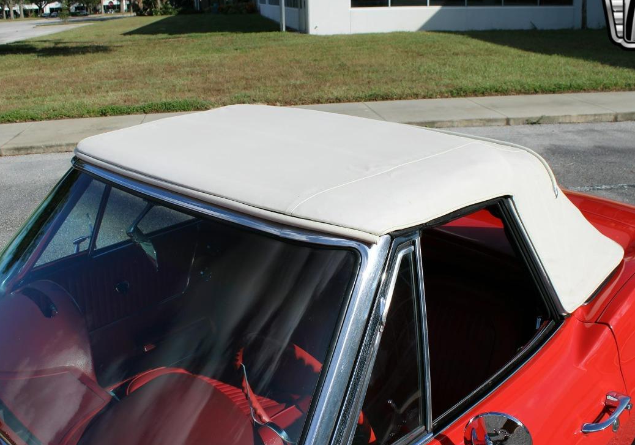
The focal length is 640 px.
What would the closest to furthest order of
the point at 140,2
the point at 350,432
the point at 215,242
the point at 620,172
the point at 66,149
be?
the point at 350,432, the point at 215,242, the point at 620,172, the point at 66,149, the point at 140,2

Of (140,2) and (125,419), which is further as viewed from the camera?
(140,2)

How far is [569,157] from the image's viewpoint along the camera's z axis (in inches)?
312

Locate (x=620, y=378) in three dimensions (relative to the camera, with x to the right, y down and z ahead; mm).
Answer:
(905, 466, 1911)

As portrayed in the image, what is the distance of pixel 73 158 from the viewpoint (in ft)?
7.25

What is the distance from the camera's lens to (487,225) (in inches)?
107

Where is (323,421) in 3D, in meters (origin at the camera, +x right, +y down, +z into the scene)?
(0.01, 0.42, 1.34)

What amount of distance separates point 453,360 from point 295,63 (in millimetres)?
14736

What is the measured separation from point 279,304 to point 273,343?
90mm

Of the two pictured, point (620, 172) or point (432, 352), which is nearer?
point (432, 352)

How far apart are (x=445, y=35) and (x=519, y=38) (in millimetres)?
2694

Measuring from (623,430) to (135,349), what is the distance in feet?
4.77

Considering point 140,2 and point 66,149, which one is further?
point 140,2

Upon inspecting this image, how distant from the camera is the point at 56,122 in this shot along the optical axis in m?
10.5

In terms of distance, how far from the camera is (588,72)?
535 inches

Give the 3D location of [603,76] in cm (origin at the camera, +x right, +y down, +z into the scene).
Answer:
(586, -299, 1312)

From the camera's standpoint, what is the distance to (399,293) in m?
1.48

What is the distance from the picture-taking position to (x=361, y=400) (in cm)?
139

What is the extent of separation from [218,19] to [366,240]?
44.5m

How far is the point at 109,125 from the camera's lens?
9961mm

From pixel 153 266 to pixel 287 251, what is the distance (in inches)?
28.8

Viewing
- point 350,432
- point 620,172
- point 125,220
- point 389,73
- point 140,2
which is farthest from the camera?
point 140,2

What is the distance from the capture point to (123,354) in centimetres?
168
